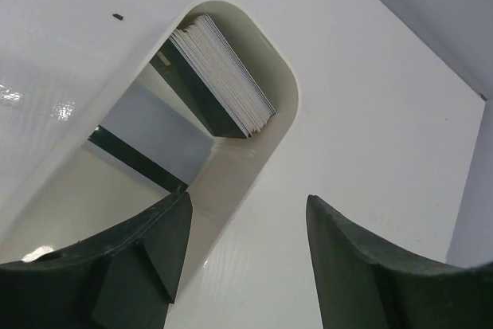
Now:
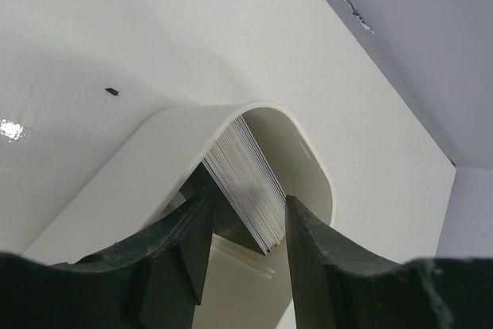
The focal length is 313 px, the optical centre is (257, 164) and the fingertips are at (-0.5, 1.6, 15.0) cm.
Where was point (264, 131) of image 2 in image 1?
[231, 31]
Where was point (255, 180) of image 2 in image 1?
[228, 70]
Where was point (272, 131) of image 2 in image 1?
[236, 28]
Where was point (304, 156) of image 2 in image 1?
[265, 47]
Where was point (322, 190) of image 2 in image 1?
[289, 83]
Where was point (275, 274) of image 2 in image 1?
[256, 153]
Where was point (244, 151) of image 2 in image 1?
[214, 45]
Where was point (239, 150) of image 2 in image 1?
[210, 43]
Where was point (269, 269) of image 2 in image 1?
[252, 150]
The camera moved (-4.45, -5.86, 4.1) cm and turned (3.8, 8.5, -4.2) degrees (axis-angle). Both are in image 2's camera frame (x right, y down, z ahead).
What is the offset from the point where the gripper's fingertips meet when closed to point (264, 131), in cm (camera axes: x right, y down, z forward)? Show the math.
Same point in image 1: (231, 31)
Lens distortion: small
Without the rotation = (231, 31) rotated by (-3.8, -8.5, 4.2) degrees = (194, 49)
Shift in y = 49 - 131 = -82 px
Pixels from centre = 49 - 164 = -115 px
Depth = (focal length · move down - pixels from centre · move ahead) / shift = (313 · (-5.86) - (-115) · 4.1) / (-82) = (-1834.18 - (-471.5)) / (-82) = -1362.68 / (-82) = 16.6 cm
Right of the camera = (x - centre x) · depth / focal length = (264 - 257) · 16.6 / 313 = 0.4 cm
Down from the camera = (y - centre y) · depth / focal length = (131 - 164) · 16.6 / 313 = -1.8 cm
Offset = (right, down, depth) - fingertips = (0.4, -1.8, 16.6) - (-0.5, 1.6, 15.0) = (0.9, -3.4, 1.6) cm
Between the fingers? no
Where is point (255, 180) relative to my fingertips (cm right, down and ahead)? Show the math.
Same point in image 1: (228, 70)
Lens distortion: small
Without the rotation = (228, 70) rotated by (-3.8, -8.5, 4.2) degrees = (187, 87)
Shift in y = 87 - 180 = -93 px
Pixels from centre = 87 - 164 = -77 px
Depth = (focal length · move down - pixels from centre · move ahead) / shift = (313 · (-5.86) - (-77) · 4.1) / (-93) = (-1834.18 - (-315.7)) / (-93) = -1518.48 / (-93) = 16.3 cm
Right of the camera = (x - centre x) · depth / focal length = (255 - 257) · 16.3 / 313 = -0.1 cm
Down from the camera = (y - centre y) · depth / focal length = (180 - 164) · 16.3 / 313 = 0.8 cm
Offset = (right, down, depth) - fingertips = (-0.1, 0.8, 16.3) - (-0.5, 1.6, 15.0) = (0.4, -0.8, 1.3) cm
Between the fingers? maybe
